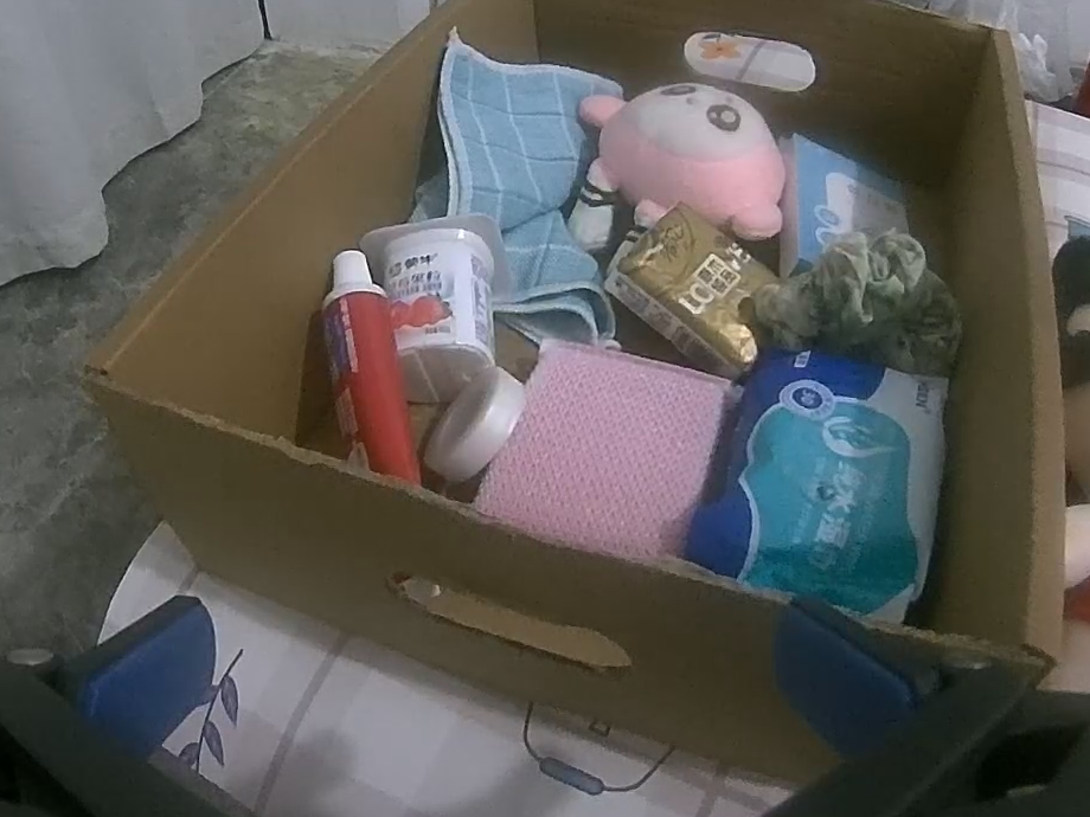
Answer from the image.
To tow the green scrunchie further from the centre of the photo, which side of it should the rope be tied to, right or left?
Right.
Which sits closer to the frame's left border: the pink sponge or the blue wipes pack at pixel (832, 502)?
The pink sponge.
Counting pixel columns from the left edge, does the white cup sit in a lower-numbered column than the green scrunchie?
Yes.
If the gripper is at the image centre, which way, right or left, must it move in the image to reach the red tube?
Left.
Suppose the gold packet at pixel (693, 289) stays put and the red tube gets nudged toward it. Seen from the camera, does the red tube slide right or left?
Right.
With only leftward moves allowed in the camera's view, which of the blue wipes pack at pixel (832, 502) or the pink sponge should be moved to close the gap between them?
The blue wipes pack.
